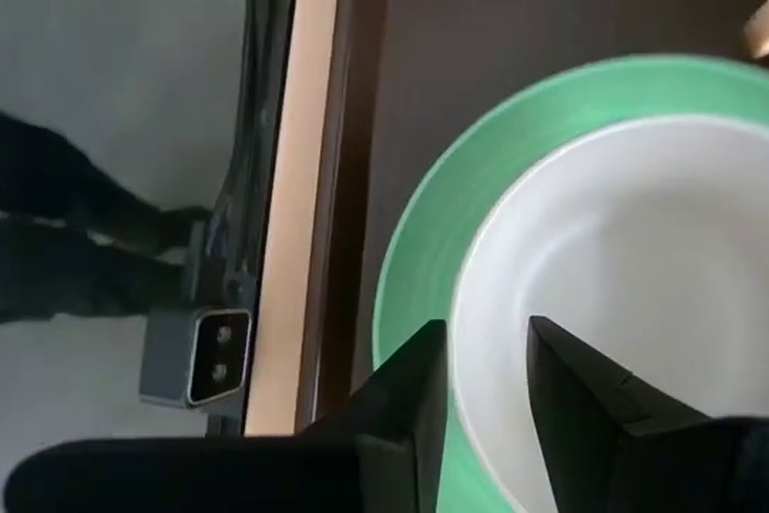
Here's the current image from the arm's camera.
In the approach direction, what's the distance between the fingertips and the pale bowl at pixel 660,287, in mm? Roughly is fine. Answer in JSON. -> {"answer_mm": 111}
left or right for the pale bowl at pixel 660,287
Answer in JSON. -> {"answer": "right"}
